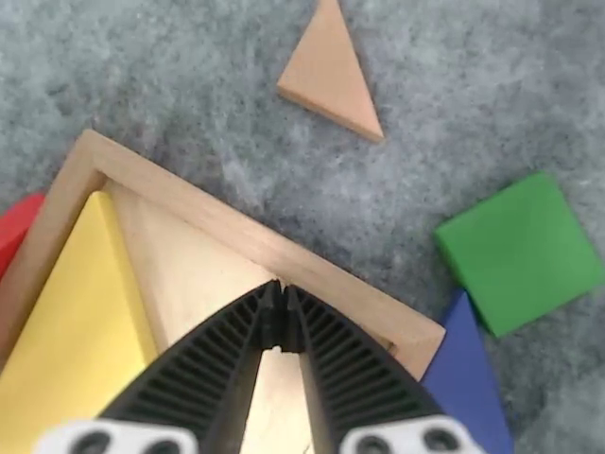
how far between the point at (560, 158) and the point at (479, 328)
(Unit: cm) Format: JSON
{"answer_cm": 5.6}
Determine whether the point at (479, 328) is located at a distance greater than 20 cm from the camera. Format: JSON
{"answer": false}
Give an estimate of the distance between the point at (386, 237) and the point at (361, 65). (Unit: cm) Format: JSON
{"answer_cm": 5.4}
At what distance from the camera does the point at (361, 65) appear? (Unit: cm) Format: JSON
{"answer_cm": 13.3}
